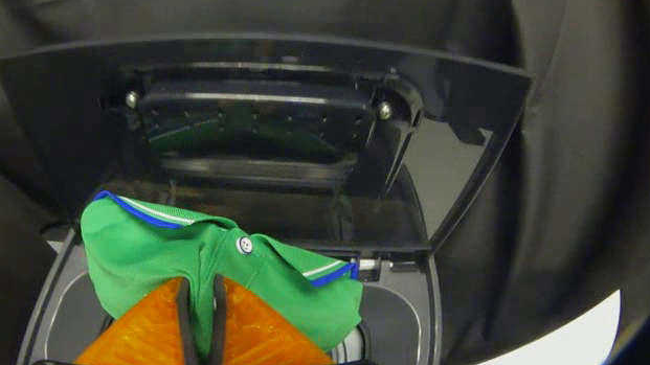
* **closer one (the washing machine at column 405, row 325, point column 346, row 8):** washing machine at column 405, row 325
* **range delta point column 395, row 26 minus point column 48, row 335 (mm):** 499
* **real distance point column 346, row 8 to the washing machine at column 405, row 325 (mm):** 675
* **range to point column 417, row 111 (mm):** 205
* **front-most of point column 243, row 43, point column 407, row 127:** point column 243, row 43
* **distance camera to point column 68, row 356 (mm):** 216
* **straight-line distance point column 395, row 26 to point column 68, row 356 (mm):** 886
* **true distance point column 417, row 111 to point column 48, row 335 (mm):** 375
